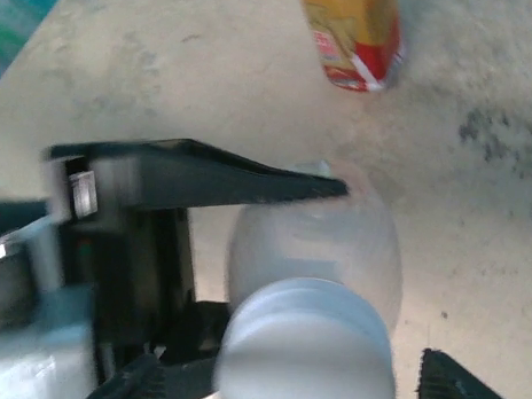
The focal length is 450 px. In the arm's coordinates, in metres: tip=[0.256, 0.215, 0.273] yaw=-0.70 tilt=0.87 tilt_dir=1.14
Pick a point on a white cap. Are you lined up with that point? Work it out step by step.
White cap: pixel (307, 384)
Where the gripper would land, going straight down: (292, 376)
Error right in the image ≈ 0.003 m
Error up in the image ≈ -0.001 m
Image right, in the arm's axes = (cos(yaw), sin(yaw)) = (cos(-0.70), sin(-0.70)) = (0.765, -0.644)
Image up, in the arm's axes = (-sin(yaw), cos(yaw)) = (0.644, 0.765)
Move = error right * image right + error up * image up = 0.003 * (0.765, -0.644) + (-0.001) * (0.644, 0.765) = (0.002, -0.003) m
Target = tip + move = (0.256, 0.215) + (0.002, -0.003) = (0.258, 0.212) m
Distance to move = sqrt(0.002^2 + (-0.003)^2) = 0.004 m
Lined up (within 0.02 m)? 0.004 < 0.02, so yes
